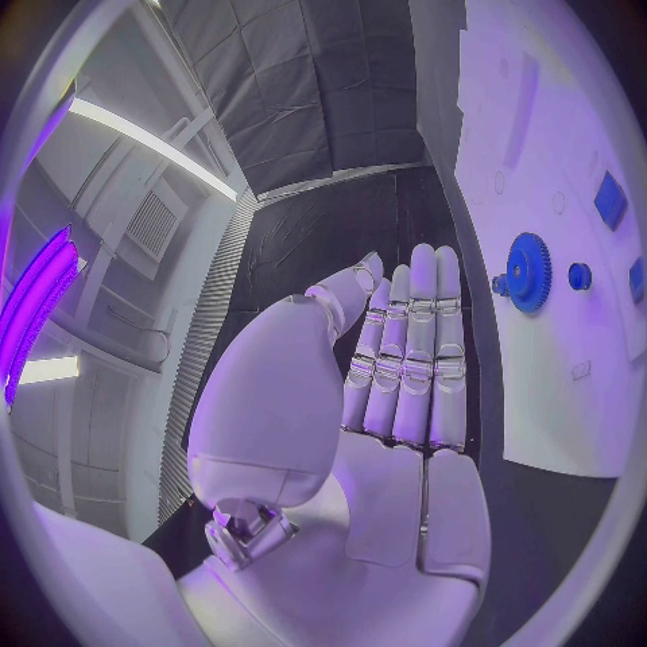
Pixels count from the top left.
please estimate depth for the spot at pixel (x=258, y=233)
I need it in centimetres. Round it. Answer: Approximately 124 centimetres.
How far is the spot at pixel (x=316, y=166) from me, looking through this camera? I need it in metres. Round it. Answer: Around 1.10 metres.
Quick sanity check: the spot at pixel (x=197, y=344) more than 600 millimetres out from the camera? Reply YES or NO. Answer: YES
